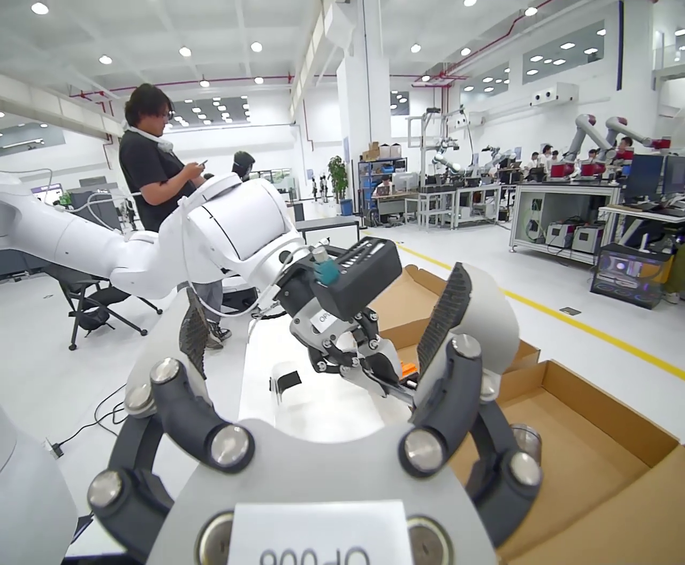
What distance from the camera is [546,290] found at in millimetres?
2346

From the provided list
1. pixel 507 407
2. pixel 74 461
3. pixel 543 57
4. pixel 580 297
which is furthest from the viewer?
pixel 543 57

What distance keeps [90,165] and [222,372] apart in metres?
7.232

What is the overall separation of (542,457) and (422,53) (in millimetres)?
7518

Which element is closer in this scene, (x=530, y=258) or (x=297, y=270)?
(x=297, y=270)

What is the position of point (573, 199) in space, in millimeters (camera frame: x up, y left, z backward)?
(871, -2912, -2935)

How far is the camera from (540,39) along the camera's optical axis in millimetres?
4870

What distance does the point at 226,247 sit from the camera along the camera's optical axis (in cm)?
27.3

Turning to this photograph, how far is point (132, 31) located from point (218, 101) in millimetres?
2249

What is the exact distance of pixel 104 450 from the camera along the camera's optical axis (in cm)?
120.1

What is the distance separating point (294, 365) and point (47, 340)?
120.33 inches

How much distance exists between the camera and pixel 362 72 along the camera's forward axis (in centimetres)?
500.0

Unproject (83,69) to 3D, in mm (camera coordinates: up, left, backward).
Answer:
(4118, 5050, -4788)

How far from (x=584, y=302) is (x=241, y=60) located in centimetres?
727.4

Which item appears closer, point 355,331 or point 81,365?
point 355,331

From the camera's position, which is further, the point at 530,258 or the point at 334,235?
the point at 530,258

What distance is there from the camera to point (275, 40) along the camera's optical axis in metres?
4.940

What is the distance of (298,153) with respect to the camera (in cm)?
670.0

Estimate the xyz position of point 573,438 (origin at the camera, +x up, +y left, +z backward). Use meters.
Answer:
(-0.266, -0.385, -0.377)

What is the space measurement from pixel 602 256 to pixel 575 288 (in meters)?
0.364

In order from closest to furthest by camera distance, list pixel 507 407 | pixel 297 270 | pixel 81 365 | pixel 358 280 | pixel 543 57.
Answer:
pixel 358 280
pixel 297 270
pixel 507 407
pixel 81 365
pixel 543 57

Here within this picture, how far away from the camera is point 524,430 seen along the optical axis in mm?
356

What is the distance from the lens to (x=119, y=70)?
5120mm
